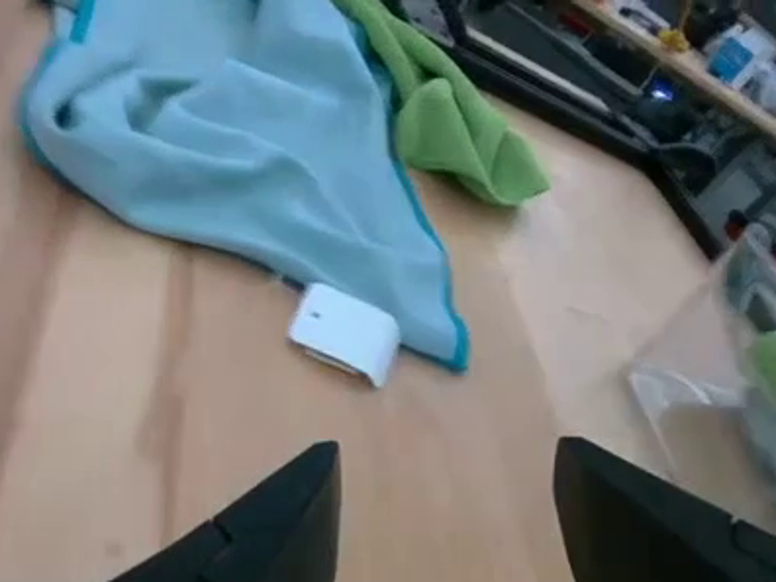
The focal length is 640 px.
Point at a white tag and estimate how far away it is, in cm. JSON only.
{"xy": [345, 332], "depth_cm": 27.3}
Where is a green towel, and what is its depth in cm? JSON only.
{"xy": [457, 140], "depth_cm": 41.0}
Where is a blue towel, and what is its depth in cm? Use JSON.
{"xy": [206, 108], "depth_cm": 30.1}
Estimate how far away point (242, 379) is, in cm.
23.7
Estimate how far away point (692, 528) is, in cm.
7.2
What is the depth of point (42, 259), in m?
0.226
